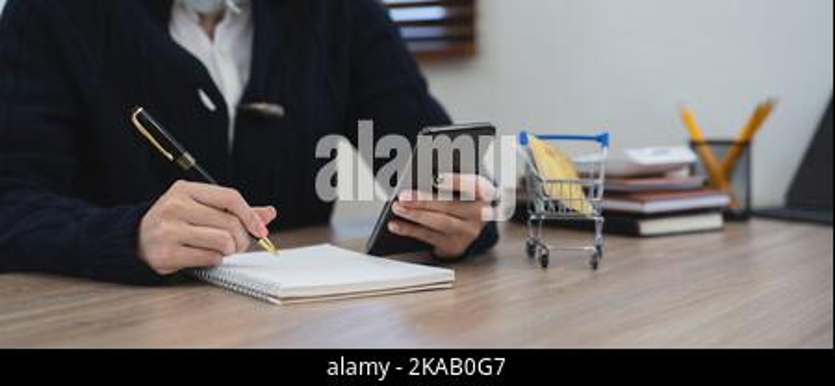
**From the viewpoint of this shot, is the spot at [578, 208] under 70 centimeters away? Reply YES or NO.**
NO.

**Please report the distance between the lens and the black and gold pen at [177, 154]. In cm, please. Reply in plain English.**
The estimated depth of the black and gold pen at [177, 154] from the camera is 110.7 centimeters.

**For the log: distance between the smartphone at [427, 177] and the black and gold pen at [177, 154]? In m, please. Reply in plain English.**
The segment joining the smartphone at [427, 177] and the black and gold pen at [177, 154] has a length of 0.193 meters.

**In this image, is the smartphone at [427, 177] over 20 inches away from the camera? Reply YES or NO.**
YES.

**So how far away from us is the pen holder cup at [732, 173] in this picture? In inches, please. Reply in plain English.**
Relative to the camera, the pen holder cup at [732, 173] sits at a depth of 62.4 inches.

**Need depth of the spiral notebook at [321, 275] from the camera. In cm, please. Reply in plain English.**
The range from the camera to the spiral notebook at [321, 275] is 107.9 centimeters.

